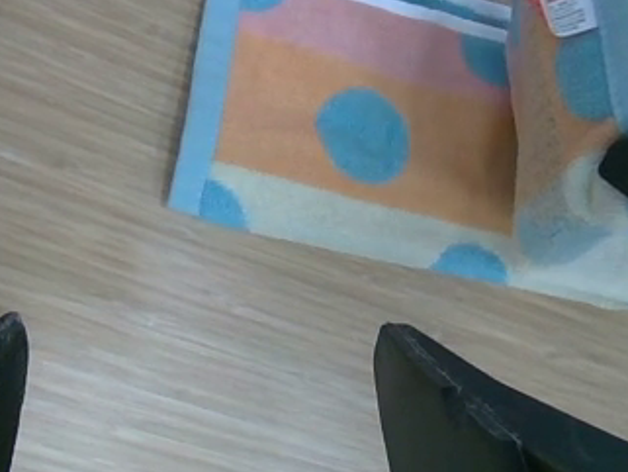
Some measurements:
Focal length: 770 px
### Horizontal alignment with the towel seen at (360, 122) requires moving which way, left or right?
right

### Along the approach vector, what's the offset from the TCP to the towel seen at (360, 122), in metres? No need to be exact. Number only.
0.19

